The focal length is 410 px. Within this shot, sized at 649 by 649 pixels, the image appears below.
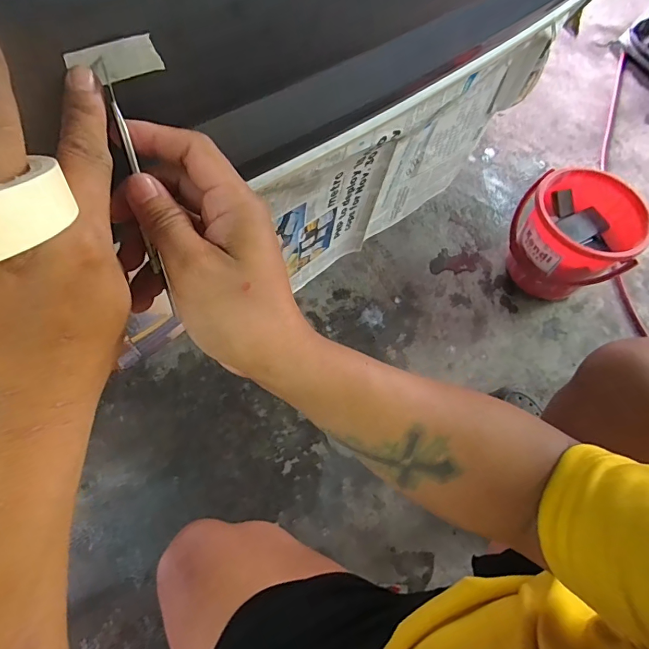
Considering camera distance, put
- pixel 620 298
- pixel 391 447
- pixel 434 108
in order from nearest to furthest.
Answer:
1. pixel 391 447
2. pixel 434 108
3. pixel 620 298

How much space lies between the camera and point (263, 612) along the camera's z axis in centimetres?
46.2

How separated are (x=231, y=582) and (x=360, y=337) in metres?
0.56

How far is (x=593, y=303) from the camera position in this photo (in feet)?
3.36

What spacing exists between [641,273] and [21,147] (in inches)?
52.56

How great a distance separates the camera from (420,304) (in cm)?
100.3

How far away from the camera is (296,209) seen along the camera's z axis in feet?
1.56

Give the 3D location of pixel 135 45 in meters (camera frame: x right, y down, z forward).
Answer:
(-0.094, -0.140, 0.212)

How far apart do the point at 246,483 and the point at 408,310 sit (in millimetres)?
528

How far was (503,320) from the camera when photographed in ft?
3.27

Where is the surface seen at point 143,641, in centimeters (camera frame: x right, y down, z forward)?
(-30.7, 53.9, 70.5)

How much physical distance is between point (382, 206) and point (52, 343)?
53.7 cm

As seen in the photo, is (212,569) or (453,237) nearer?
(212,569)

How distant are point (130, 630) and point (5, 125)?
2.756 ft

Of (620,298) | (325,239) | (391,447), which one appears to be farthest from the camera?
(620,298)

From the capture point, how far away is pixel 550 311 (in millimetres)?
1018

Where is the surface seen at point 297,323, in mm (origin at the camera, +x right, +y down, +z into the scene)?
(-15, 0, 241)

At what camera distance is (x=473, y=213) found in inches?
45.46

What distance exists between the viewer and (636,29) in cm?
163.1

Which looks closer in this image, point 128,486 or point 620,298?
point 128,486

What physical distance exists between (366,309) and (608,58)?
1570 millimetres

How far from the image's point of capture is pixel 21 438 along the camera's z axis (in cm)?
18.5
